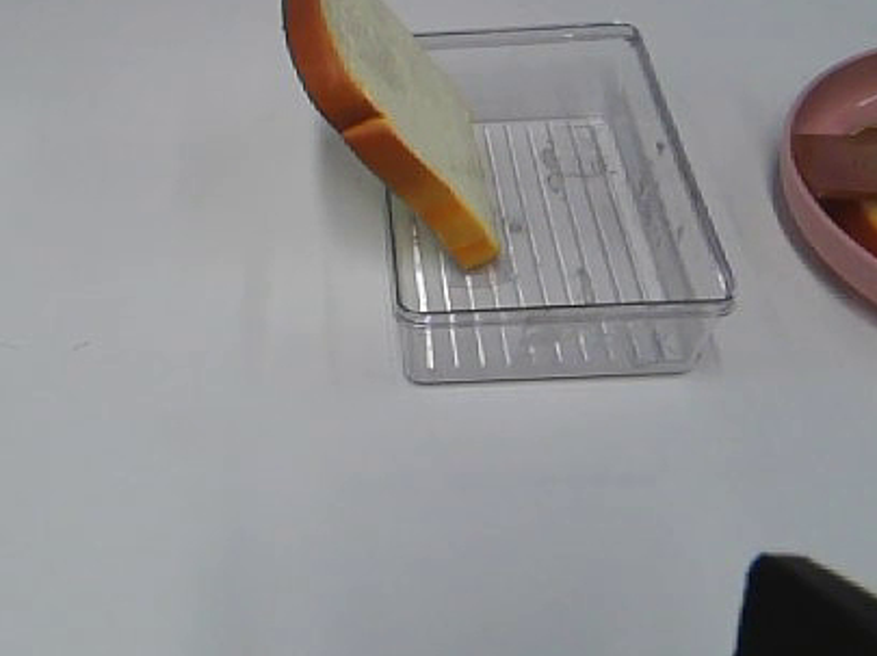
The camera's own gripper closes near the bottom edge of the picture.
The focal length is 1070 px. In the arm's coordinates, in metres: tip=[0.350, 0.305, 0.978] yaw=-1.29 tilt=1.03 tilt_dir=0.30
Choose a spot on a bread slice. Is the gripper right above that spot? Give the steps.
Bread slice: pixel (364, 68)
Spot straight below the gripper: below the image
Gap right in the image ≈ 0.022 m
Gap up in the image ≈ 0.311 m
Image right, in the arm's axes = (cos(yaw), sin(yaw)) = (cos(-1.29), sin(-1.29)) = (0.277, -0.961)
Image up, in the arm's axes = (-sin(yaw), cos(yaw)) = (0.961, 0.277)
Move = gap right * image right + gap up * image up = 0.022 * (0.277, -0.961) + 0.311 * (0.961, 0.277) = (0.305, 0.065) m
Goal = tip + move = (0.350, 0.305) + (0.305, 0.065) = (0.655, 0.370) m
Length of the move = sqrt(0.305^2 + 0.065^2) = 0.312 m
Lined up (within 0.02 m)? 0.312 >= 0.02, so no
